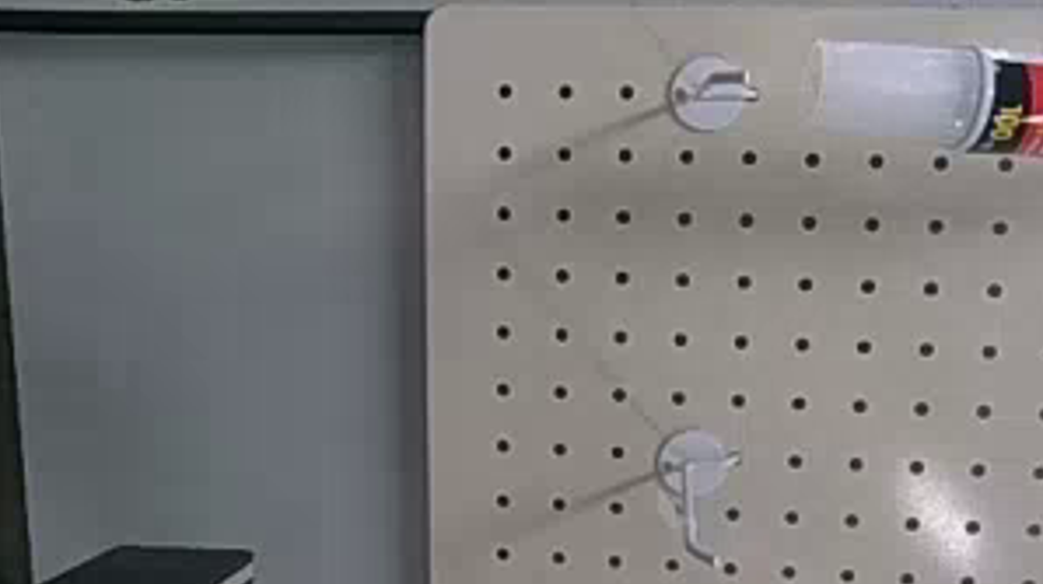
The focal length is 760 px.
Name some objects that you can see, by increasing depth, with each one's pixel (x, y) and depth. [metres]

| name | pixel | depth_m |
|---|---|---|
| white pegboard hook | [708, 92] | 0.345 |
| white pegboard hook | [691, 466] | 0.367 |

